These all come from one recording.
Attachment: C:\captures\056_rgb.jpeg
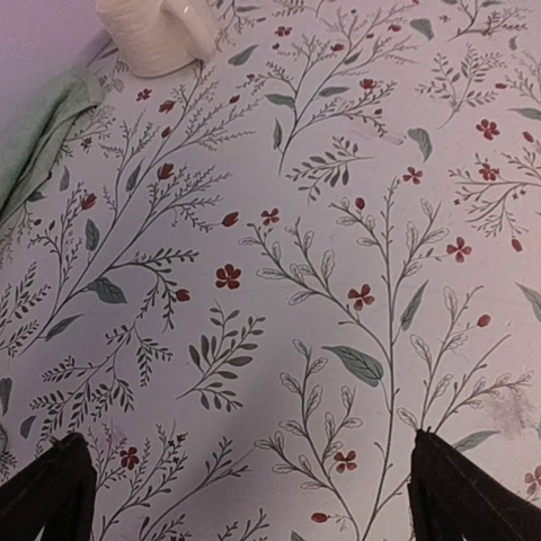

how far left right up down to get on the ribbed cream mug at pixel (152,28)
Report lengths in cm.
Needs 8.4 cm left and 14.9 cm up to point at the ribbed cream mug at pixel (152,28).
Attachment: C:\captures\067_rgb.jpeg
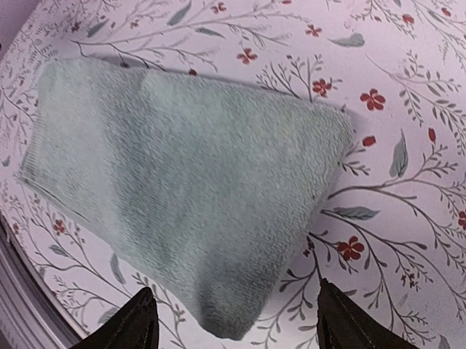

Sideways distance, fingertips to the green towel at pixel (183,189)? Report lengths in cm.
Maybe 3.1 cm left.
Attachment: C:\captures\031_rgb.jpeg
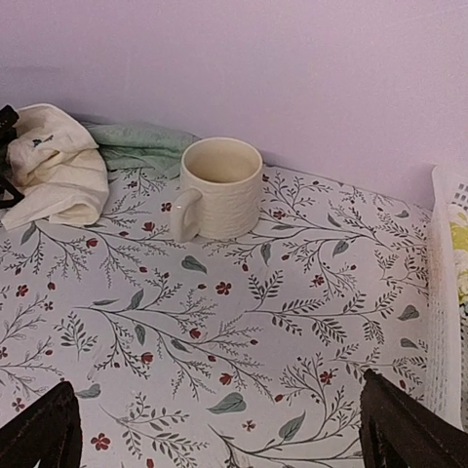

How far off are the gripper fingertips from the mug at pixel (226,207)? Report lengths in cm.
Estimated at 27.3 cm.
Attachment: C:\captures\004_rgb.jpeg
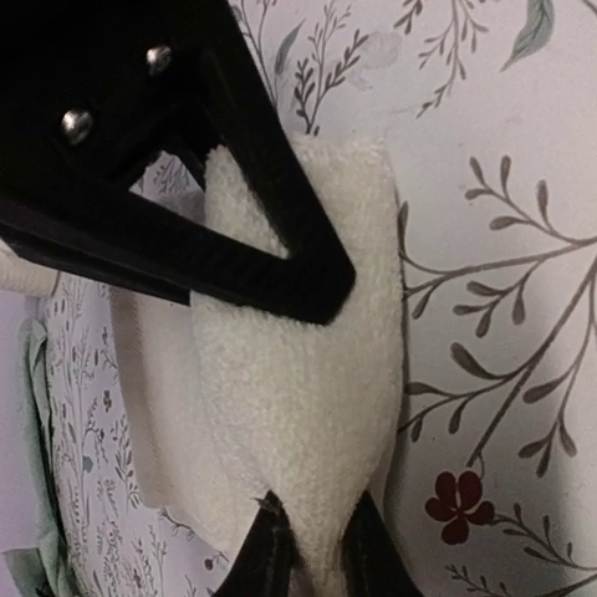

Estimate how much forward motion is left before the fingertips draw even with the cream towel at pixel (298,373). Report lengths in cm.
It's 0.8 cm.
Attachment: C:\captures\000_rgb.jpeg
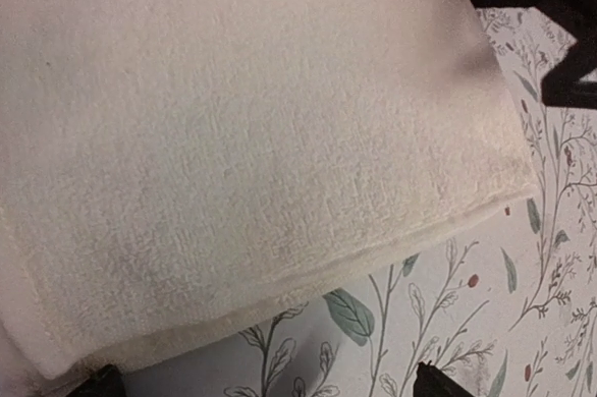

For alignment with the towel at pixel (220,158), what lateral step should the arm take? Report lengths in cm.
My estimate is 1.6 cm left.
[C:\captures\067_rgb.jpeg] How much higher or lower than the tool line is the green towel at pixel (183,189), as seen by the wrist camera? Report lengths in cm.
1.7 cm up in the tool frame.
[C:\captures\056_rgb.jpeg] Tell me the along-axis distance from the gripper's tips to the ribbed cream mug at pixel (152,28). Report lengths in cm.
Approx. 27.5 cm.
